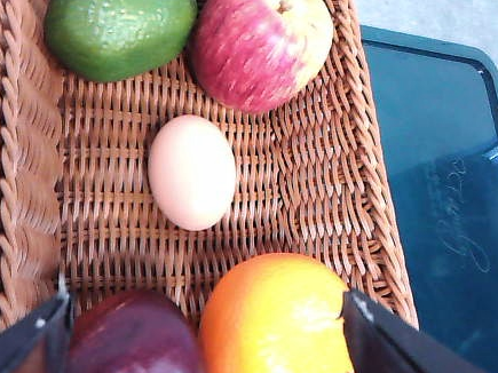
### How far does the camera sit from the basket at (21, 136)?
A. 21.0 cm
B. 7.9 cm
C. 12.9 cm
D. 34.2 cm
A.

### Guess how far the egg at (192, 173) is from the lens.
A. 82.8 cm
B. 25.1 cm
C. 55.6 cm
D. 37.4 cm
B.

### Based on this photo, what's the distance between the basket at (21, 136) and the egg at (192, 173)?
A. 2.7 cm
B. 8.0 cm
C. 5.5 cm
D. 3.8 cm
B.

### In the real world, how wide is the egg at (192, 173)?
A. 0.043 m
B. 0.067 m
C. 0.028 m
A.

